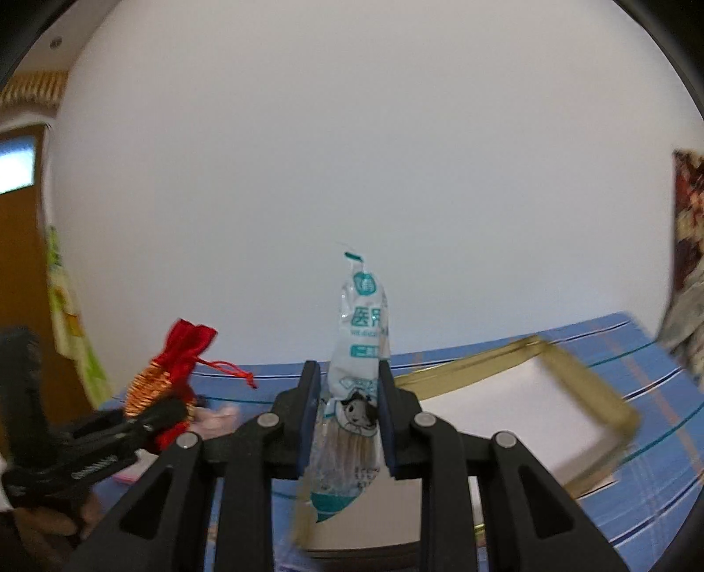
**Point (454, 375) closer than point (402, 335)?
a) Yes b) No**
a)

**how far away is point (232, 375) from the camera in this shot
a) 798 millimetres b) 396 millimetres c) 562 millimetres d) 278 millimetres**
c)

**What's the camera's distance to point (210, 174)?
a) 449 millimetres b) 245 millimetres**
a)

**Which is further off, point (536, 202) or point (282, 416)?
a) point (282, 416) b) point (536, 202)**
b)

**Estimate the distance that separates point (454, 375) and point (450, 107).
a) 624 millimetres b) 383 millimetres**
b)

**Tell me how far it is between point (210, 174) and point (282, 416).
a) 253 millimetres b) 1087 millimetres c) 524 millimetres**
c)

**What is the depth value of point (450, 107)?
a) 651 millimetres b) 140 millimetres c) 302 millimetres**
c)

